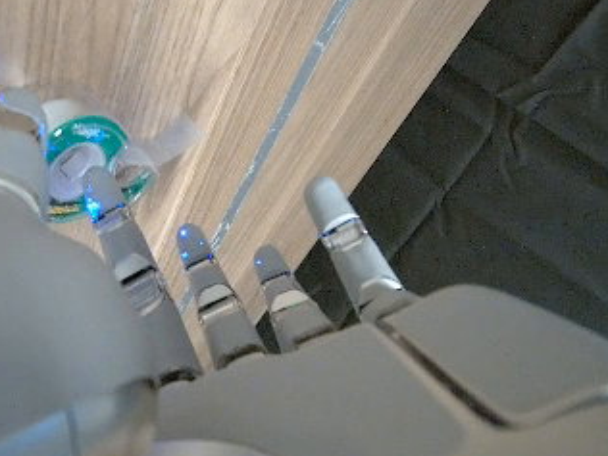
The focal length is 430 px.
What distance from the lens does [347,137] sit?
460 millimetres

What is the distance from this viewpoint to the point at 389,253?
25.23 inches

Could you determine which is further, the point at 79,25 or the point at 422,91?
the point at 422,91

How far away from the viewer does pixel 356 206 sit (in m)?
0.654

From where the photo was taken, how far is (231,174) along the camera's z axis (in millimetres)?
331

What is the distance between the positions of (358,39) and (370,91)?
8.3 cm

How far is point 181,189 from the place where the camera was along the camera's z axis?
0.948 feet

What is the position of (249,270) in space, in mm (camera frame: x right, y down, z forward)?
(-67, 46, 509)

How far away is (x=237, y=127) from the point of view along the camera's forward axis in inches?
11.61

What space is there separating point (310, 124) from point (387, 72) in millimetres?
99

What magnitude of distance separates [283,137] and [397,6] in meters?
0.118

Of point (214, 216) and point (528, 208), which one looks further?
point (528, 208)

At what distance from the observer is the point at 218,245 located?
1.295 ft

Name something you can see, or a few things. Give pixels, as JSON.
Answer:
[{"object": "roll", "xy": [89, 154]}]

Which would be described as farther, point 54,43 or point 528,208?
point 528,208

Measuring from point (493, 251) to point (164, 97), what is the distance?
1.510 ft

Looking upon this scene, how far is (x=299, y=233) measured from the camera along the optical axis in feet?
1.828

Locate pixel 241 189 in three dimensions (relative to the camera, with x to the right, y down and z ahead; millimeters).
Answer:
(-53, -29, 357)
